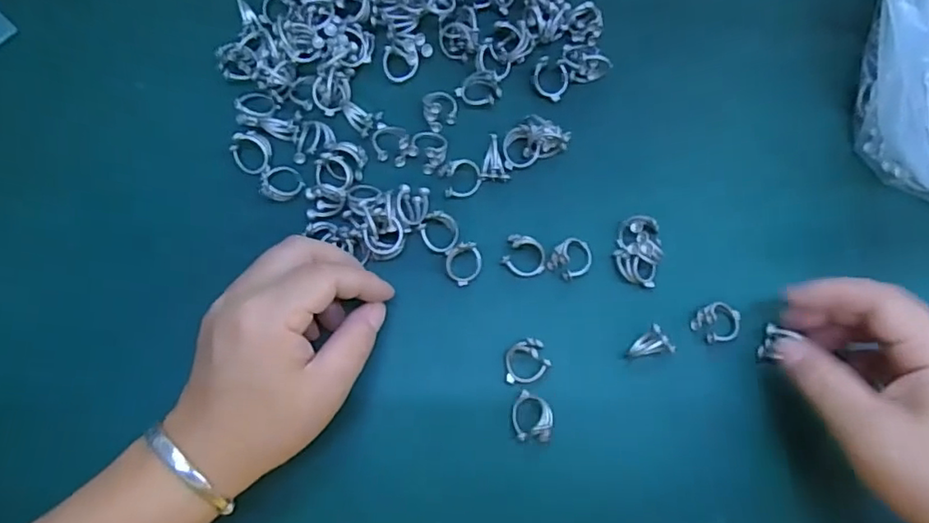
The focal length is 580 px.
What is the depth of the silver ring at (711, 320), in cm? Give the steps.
Opposite edges: (689, 323), (740, 323)
True size ≈ 2.8 cm
Size in pixels = 740 − 689 = 51 px
Distance from the camera = focal length × true size ÷ size in pixels = 580 × 2.8 ÷ 51 = 31.8 cm
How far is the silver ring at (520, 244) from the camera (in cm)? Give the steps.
Opposite edges: (501, 260), (546, 260)
True size ≈ 2.5 cm
Size in pixels = 546 − 501 = 45 px
Distance from the camera = focal length × true size ÷ size in pixels = 580 × 2.5 ÷ 45 = 32.2 cm
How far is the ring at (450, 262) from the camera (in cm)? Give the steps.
Opposite edges: (462, 242), (462, 287)
True size ≈ 2.4 cm
Size in pixels = 287 − 242 = 45 px
Distance from the camera = focal length × true size ÷ size in pixels = 580 × 2.4 ÷ 45 = 30.9 cm
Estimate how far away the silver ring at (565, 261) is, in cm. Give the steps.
Opposite edges: (547, 261), (592, 261)
True size ≈ 2.5 cm
Size in pixels = 592 − 547 = 45 px
Distance from the camera = focal length × true size ÷ size in pixels = 580 × 2.5 ÷ 45 = 32.2 cm
